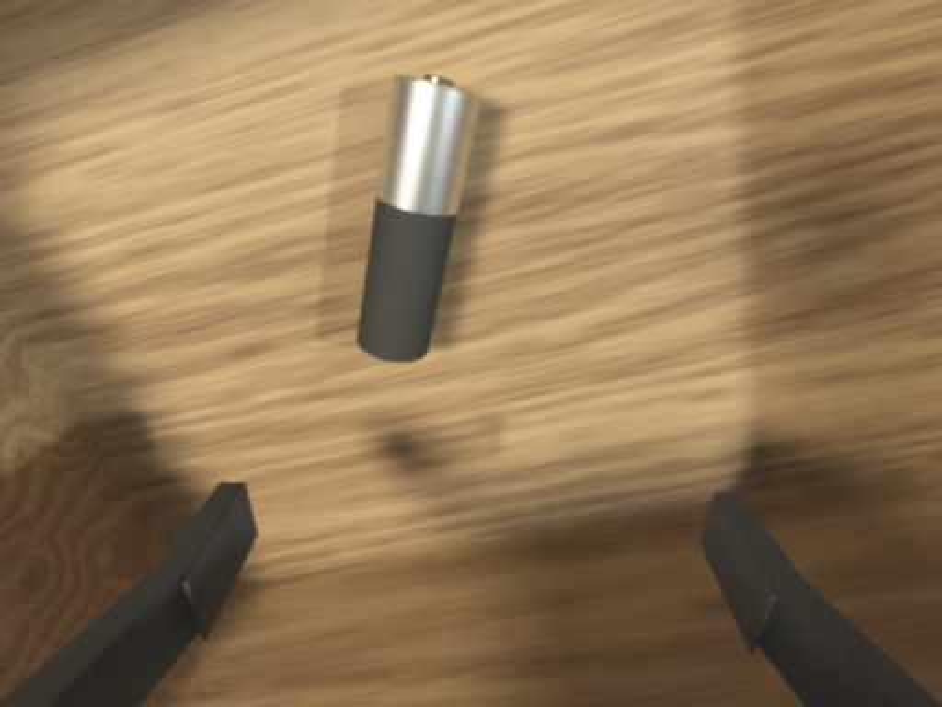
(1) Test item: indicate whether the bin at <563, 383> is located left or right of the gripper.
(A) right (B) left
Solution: (A) right
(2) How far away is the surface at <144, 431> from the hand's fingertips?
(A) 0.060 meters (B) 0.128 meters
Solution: (B) 0.128 meters
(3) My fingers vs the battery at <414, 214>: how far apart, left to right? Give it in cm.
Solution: 1.6 centimeters left
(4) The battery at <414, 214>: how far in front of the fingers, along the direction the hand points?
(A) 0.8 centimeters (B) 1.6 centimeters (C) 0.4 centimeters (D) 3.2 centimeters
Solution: (D) 3.2 centimeters
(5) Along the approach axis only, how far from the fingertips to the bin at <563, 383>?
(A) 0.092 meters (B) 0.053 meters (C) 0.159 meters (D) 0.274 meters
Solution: (B) 0.053 meters
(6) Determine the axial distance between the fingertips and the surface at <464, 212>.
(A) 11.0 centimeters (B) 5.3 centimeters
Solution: (B) 5.3 centimeters
